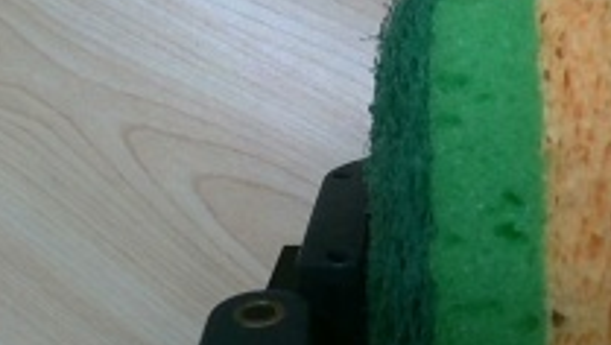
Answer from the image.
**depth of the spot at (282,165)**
About 19.6 centimetres.

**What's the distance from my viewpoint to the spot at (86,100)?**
About 21.4 centimetres.

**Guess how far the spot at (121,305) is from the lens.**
About 19.9 centimetres.

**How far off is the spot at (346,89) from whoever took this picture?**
About 19.5 centimetres.

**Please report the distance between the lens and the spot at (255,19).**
About 20.6 centimetres.

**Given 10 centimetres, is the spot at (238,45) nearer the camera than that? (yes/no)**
No.

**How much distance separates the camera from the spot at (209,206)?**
About 19.9 centimetres.

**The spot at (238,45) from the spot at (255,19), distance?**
About 1.0 centimetres.

